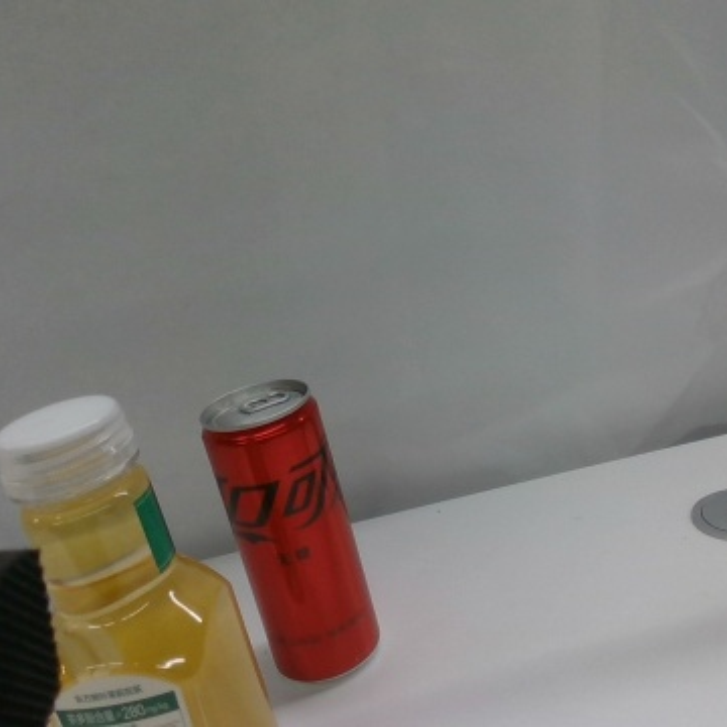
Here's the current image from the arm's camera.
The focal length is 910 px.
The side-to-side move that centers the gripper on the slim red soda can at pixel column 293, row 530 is 6 cm to the left.
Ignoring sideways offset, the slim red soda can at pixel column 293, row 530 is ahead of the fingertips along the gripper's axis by 28 cm.
